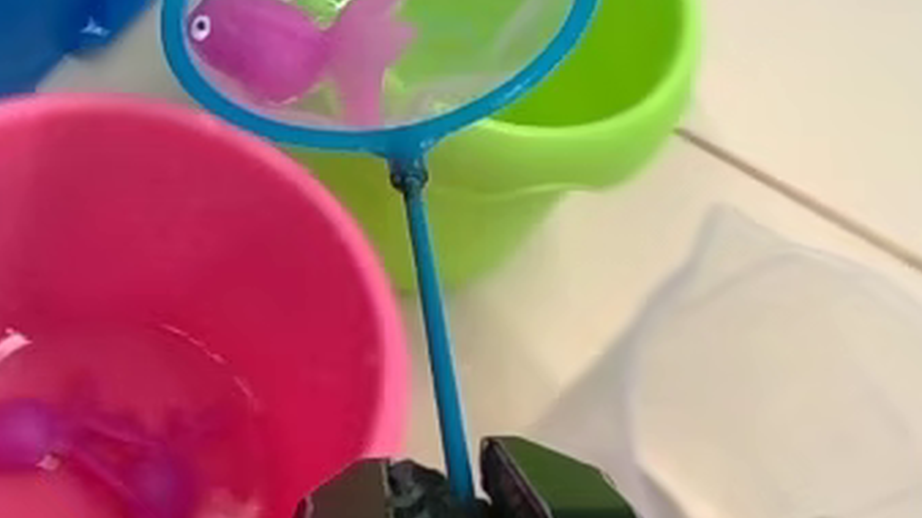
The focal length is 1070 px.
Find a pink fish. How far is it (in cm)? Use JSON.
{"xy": [255, 36], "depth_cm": 18.5}
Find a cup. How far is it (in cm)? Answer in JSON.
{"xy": [121, 254], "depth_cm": 23.4}
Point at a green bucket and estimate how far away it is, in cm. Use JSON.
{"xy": [514, 178], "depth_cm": 22.4}
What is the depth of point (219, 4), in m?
0.186
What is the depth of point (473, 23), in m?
0.182
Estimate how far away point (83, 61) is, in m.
0.295
